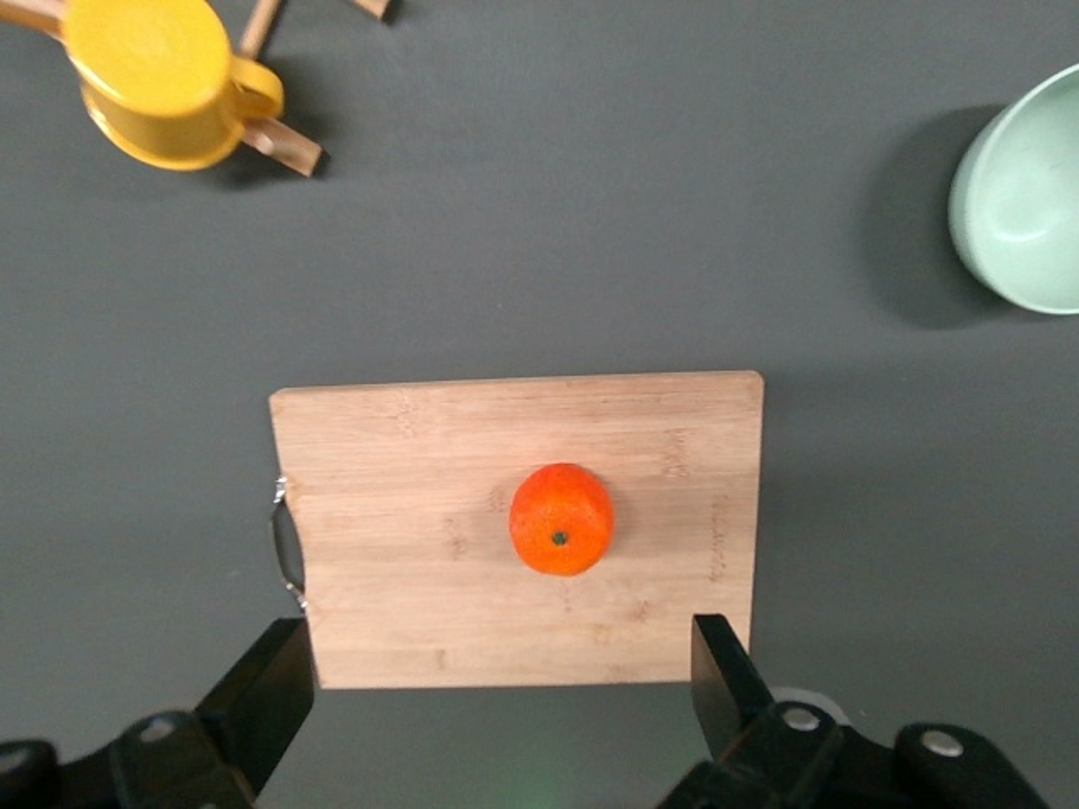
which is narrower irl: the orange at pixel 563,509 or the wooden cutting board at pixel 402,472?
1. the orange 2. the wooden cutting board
1
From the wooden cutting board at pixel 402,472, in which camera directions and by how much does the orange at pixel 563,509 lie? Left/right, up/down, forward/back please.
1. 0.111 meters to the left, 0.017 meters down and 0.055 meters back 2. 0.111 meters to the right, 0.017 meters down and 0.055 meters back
2
